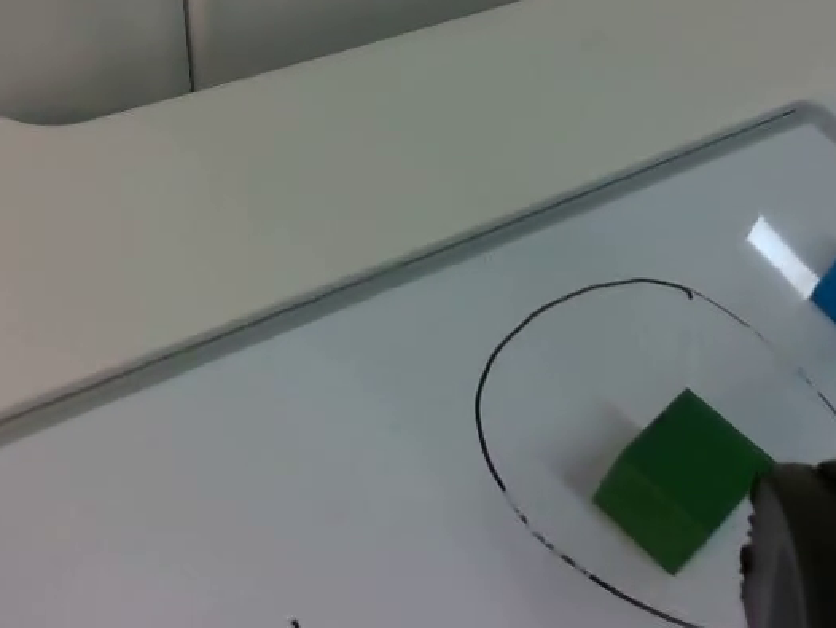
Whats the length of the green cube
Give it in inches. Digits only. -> 2.7
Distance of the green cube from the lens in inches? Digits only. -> 16.4
